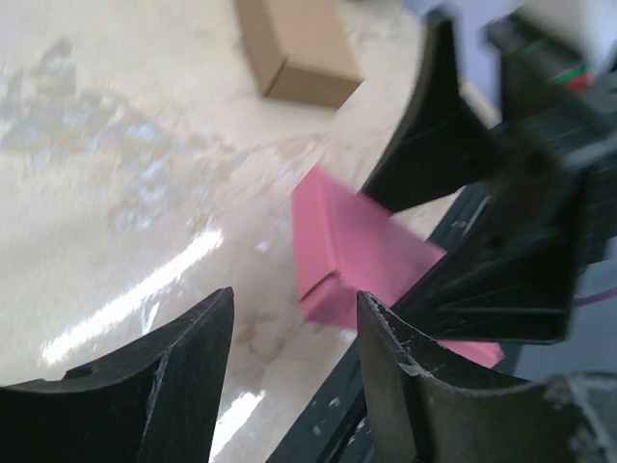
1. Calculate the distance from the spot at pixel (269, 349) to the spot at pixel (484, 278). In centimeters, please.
around 17.7cm
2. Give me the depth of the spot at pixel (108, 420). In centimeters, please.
around 5.7cm
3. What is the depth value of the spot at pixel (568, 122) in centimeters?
around 9.7cm
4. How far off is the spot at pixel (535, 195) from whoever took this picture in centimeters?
around 10.5cm
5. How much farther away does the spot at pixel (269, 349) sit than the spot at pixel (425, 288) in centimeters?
around 12.2cm
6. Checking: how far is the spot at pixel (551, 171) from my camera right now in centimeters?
around 9.7cm
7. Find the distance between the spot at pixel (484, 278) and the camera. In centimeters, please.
around 14.2cm
